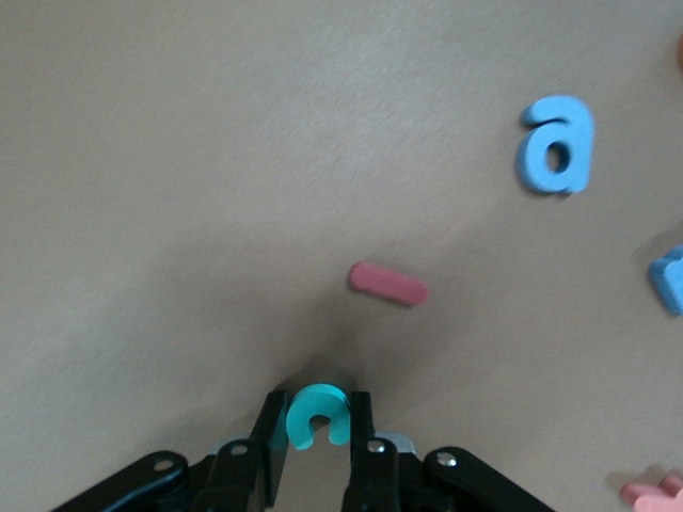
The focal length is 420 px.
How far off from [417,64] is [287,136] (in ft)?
0.175

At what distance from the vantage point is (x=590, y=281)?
0.161 meters

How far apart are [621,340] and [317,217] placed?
0.430 ft

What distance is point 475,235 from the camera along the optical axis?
6.13 inches

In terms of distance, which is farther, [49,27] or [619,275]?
[619,275]

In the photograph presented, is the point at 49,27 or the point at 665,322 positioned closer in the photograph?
the point at 49,27

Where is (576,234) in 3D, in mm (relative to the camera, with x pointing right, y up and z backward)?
(90, 10, -159)

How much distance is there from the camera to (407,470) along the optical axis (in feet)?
0.373

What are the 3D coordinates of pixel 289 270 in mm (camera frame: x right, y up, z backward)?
(-20, -4, -152)

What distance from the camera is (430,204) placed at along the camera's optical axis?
15.3cm

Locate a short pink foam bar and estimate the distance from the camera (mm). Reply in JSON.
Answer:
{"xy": [387, 284], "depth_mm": 150}

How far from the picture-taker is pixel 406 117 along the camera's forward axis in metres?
0.149

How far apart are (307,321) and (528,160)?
100 mm

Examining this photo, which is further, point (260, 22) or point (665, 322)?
point (665, 322)

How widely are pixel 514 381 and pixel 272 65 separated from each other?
15.0 centimetres

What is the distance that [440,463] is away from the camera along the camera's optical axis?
0.352 ft

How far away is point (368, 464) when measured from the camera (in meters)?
0.109

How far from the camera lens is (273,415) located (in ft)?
0.464
